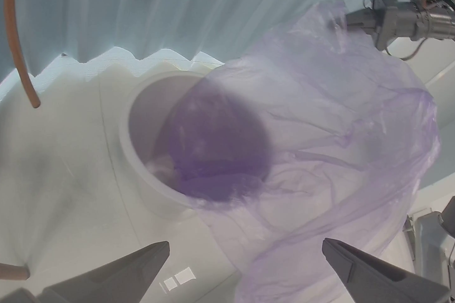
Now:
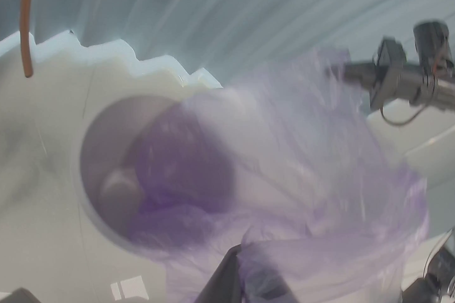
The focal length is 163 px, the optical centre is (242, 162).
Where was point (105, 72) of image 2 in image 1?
[110, 80]
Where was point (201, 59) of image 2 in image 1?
[197, 42]
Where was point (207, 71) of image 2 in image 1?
[205, 53]
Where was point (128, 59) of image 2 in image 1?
[127, 62]
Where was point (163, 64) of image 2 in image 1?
[162, 57]
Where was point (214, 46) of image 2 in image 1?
[206, 26]
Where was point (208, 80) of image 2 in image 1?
[208, 61]
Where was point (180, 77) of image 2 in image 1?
[181, 65]
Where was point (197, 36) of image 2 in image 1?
[187, 22]
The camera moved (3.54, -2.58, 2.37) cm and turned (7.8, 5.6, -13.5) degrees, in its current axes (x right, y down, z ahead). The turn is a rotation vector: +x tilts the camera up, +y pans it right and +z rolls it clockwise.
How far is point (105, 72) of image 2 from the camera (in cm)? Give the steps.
In image 1: (110, 80)
Lens distortion: too large to triangulate
Estimated depth ~ 38.3 cm
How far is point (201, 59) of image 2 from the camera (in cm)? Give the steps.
In image 1: (197, 42)
Lens distortion: too large to triangulate
Estimated depth ~ 56.6 cm
